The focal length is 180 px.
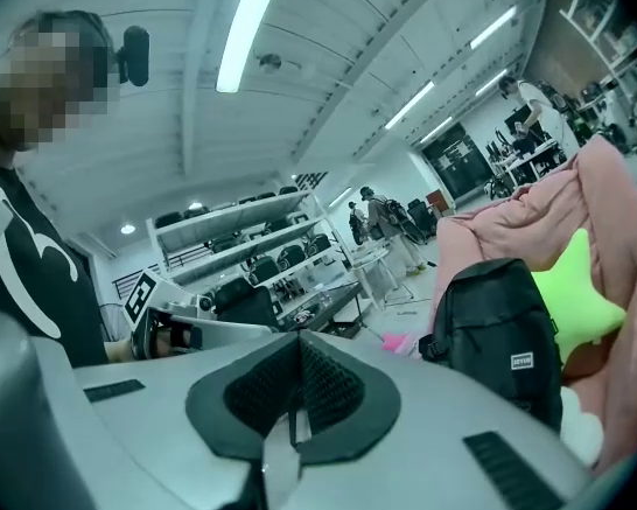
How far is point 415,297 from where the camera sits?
2.082 m

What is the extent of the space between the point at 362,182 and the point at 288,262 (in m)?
4.334

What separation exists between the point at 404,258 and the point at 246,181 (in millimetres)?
3046

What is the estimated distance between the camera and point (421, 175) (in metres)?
4.103

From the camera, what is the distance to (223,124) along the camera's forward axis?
1.668 m

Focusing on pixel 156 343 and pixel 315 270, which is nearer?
pixel 156 343

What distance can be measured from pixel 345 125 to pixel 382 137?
123.0cm

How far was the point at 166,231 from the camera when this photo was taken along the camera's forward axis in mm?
1291

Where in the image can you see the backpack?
[502,341]

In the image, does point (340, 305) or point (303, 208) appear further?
point (303, 208)

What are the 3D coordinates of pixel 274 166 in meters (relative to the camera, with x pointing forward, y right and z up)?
(2.932, -0.782, 1.630)

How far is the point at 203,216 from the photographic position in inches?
60.35

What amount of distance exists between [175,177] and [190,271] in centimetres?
161.6

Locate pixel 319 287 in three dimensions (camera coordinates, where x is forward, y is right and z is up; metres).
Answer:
(2.352, 0.011, -0.439)

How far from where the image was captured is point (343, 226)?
544.4cm

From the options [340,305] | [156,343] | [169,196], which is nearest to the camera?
[156,343]

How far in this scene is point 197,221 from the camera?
1.487m

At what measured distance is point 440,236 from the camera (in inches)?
23.31
